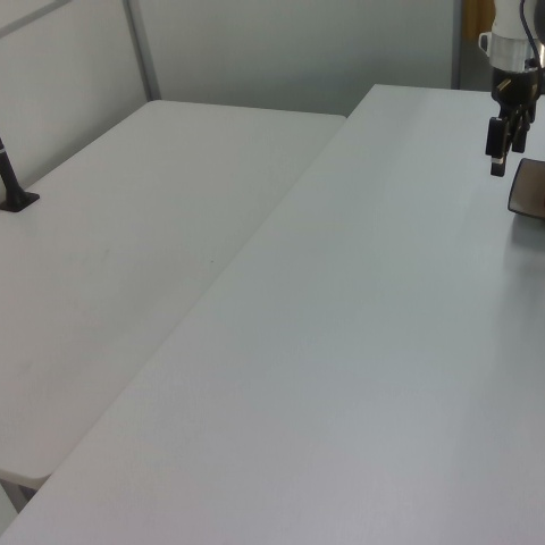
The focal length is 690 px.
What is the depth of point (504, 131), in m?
1.05
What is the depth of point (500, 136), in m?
1.06
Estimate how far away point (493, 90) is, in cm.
107.0
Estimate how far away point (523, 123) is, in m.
1.13
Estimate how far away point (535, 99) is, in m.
1.06
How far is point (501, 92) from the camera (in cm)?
105.4
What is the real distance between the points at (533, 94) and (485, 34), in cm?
12.3
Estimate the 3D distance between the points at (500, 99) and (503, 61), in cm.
6.2
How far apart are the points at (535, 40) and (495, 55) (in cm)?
6.1
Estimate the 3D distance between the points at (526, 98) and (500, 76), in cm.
5.1
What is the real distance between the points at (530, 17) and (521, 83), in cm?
9.7
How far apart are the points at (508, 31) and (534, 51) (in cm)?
4.8
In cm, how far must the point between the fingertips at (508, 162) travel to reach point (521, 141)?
4.9
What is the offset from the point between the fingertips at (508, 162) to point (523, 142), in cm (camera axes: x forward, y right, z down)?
1.3, 3.0, -3.6
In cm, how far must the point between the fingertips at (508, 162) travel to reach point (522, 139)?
5.1
